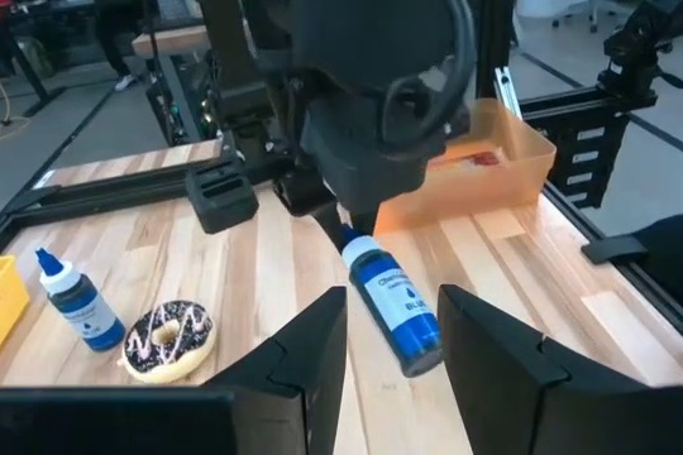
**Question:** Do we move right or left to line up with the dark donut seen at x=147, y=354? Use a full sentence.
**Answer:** To center on the dark donut seen at x=147, y=354, the arm must translate left.

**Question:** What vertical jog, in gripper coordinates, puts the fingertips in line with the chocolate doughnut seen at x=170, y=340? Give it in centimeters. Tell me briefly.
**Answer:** The gripper should go 16.6 cm down.

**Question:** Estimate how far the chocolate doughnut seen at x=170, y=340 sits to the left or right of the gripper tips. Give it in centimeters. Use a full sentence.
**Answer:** Seen from the wrist camera, the chocolate doughnut seen at x=170, y=340 is offset from the fingertips by 18.4 cm left.

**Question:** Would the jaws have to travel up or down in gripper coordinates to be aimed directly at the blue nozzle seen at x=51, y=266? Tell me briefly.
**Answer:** Go down.

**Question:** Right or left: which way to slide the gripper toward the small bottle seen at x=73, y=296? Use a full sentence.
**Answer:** Horizontally, the small bottle seen at x=73, y=296 is offset from the gripper to the left.

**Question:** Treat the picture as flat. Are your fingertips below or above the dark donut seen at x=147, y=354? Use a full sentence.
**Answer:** In the picture, the fingertips are above the dark donut seen at x=147, y=354.

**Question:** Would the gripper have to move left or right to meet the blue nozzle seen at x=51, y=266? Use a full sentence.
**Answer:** In this image, the blue nozzle seen at x=51, y=266 sits on the gripper's left.

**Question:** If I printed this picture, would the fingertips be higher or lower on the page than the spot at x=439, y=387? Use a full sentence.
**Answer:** The fingertips are higher in the picture.

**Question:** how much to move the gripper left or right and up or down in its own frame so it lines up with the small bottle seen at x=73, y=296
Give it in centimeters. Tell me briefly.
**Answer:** Go 26.5 cm left and 12.2 cm down.

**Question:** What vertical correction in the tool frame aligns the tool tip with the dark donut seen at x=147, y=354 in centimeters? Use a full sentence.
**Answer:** To line the gripper up with the dark donut seen at x=147, y=354 in its own frame, it must move 16.6 cm down.

